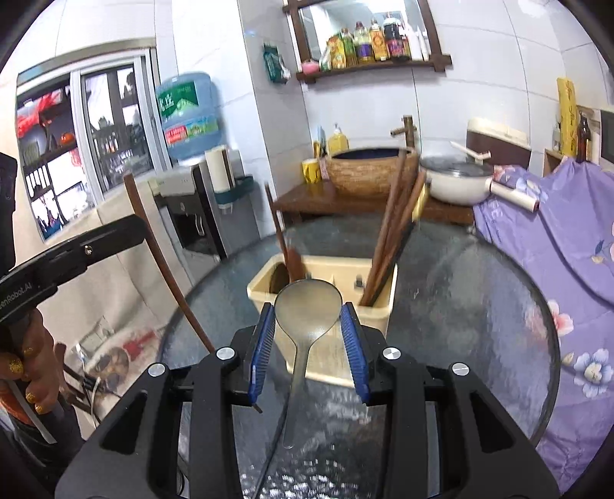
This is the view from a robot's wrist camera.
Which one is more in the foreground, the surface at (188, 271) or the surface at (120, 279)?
surface at (120, 279)
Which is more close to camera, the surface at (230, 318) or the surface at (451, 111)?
surface at (230, 318)
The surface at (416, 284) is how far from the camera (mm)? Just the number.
415
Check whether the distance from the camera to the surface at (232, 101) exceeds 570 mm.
yes
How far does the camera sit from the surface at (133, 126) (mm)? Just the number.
833
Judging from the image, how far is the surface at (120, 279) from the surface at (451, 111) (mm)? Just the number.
1717
